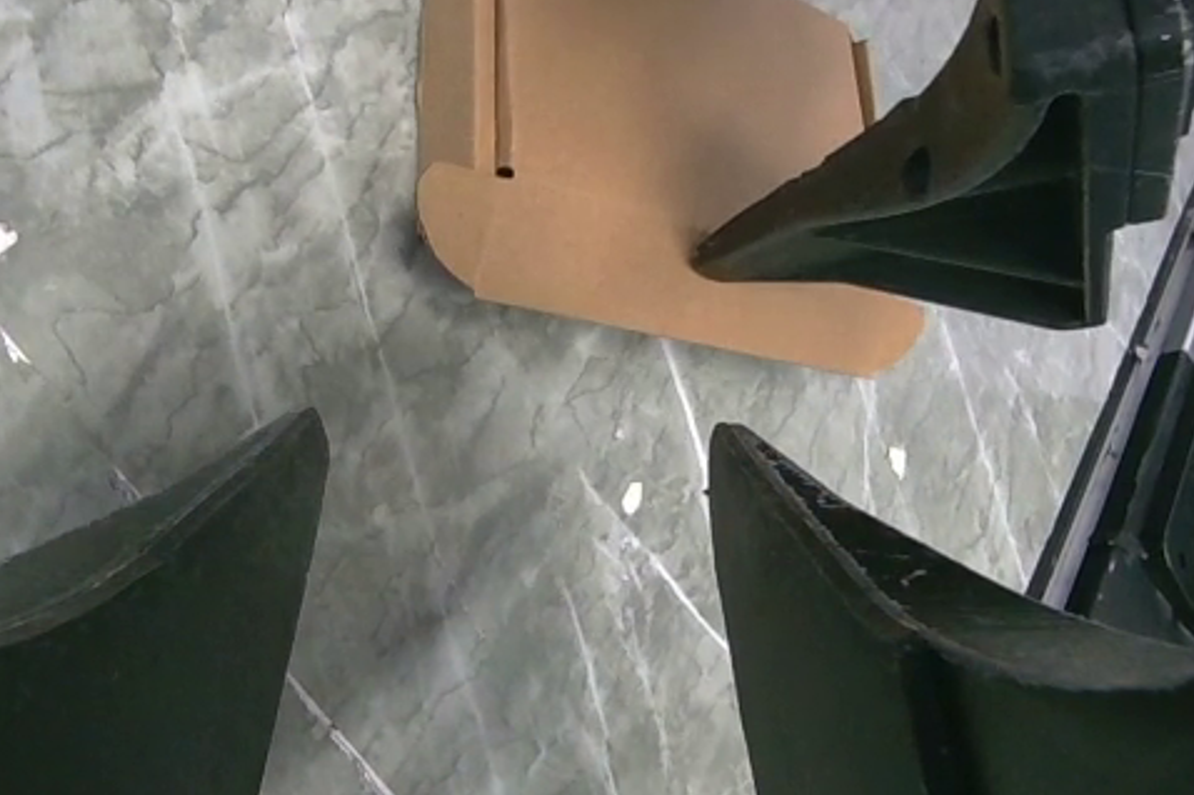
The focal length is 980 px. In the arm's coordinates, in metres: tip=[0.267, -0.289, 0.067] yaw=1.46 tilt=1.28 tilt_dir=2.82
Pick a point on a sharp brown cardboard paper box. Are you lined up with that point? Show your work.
Sharp brown cardboard paper box: pixel (623, 88)
Where the gripper would land if lowered straight down: (360, 488)
Offset right in the picture ≈ 0.041 m
Offset up in the picture ≈ 0.088 m
Picture right, in the arm's axes = (cos(yaw), sin(yaw)) = (cos(1.46), sin(1.46)) = (0.111, 0.994)
Picture up, in the arm's axes = (-sin(yaw), cos(yaw)) = (-0.994, 0.111)
Move = offset right · picture right + offset up · picture up = 0.041 · (0.111, 0.994) + 0.088 · (-0.994, 0.111) = (-0.083, 0.051) m
Target = tip + move = (0.267, -0.289) + (-0.083, 0.051) = (0.184, -0.238) m
Distance to move = √((-0.083)² + 0.051²) = 0.097 m
Lined up (within 0.02 m)? 0.097 ≥ 0.02, so no
